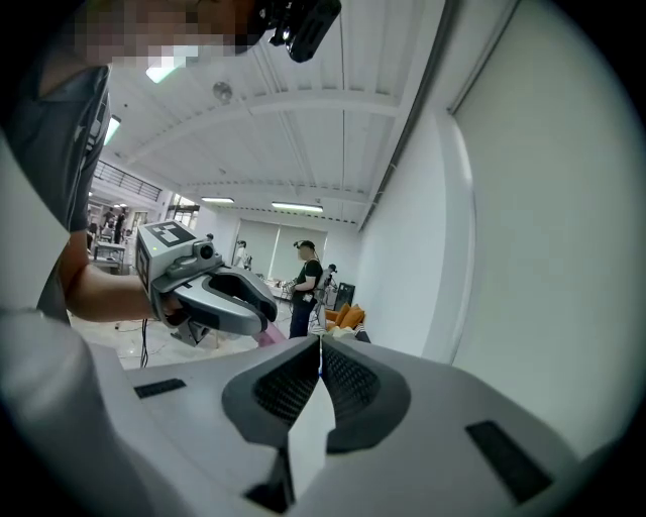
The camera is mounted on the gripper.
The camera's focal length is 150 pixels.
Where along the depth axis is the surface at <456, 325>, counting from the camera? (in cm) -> ~55.3 centimeters
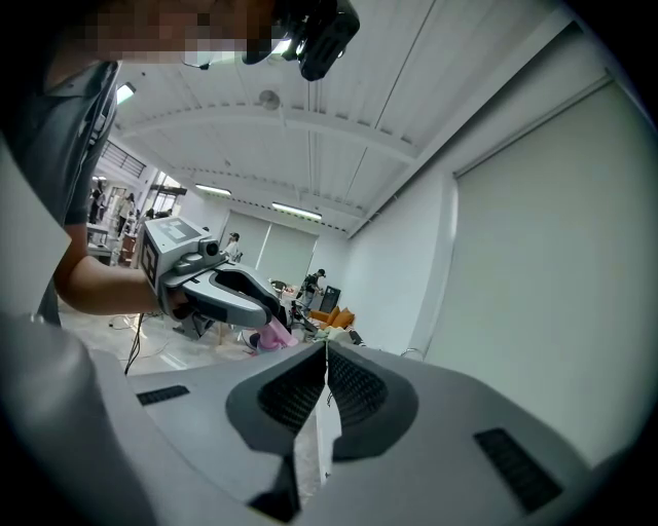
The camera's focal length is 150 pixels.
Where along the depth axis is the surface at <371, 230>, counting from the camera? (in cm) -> ~300.2 centimeters
